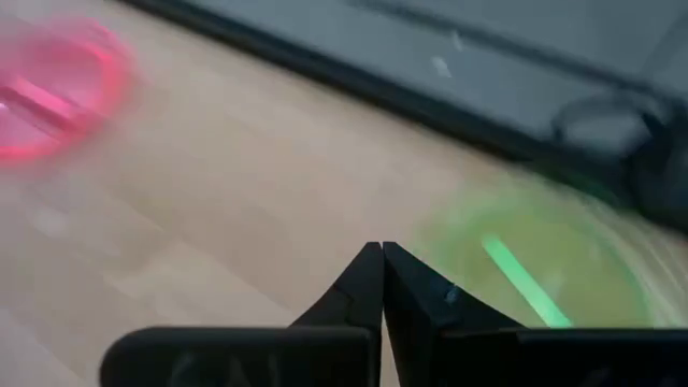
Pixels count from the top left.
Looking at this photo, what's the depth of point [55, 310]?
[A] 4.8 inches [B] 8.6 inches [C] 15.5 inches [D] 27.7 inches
[B] 8.6 inches
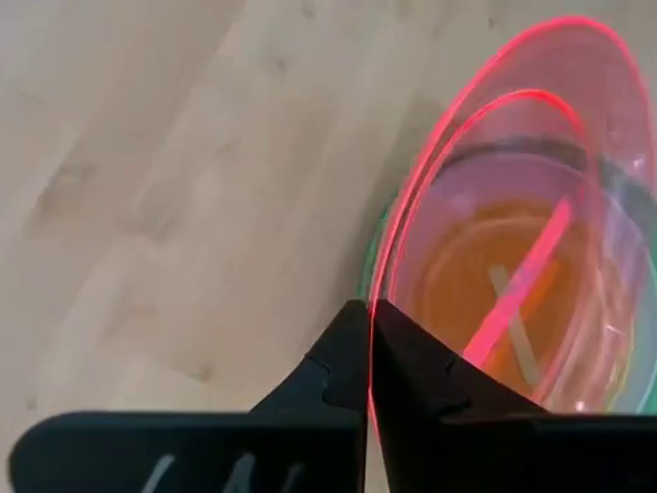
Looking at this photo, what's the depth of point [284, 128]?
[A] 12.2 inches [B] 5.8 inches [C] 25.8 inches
[A] 12.2 inches
